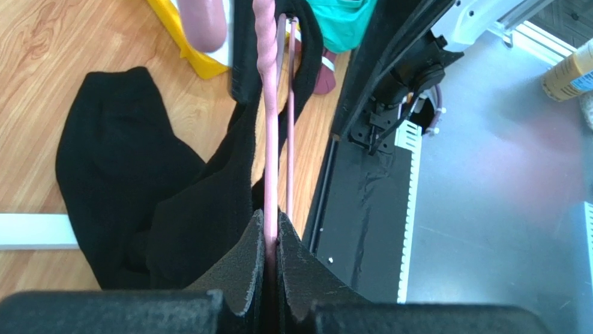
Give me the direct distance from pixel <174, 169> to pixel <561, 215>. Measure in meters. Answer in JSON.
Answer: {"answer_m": 0.623}
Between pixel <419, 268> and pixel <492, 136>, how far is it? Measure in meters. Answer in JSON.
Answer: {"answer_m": 0.285}
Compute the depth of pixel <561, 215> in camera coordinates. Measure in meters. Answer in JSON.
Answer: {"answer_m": 0.660}
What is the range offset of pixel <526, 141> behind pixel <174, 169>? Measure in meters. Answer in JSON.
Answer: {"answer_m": 0.283}
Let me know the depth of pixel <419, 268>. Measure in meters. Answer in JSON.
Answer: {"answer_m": 0.513}
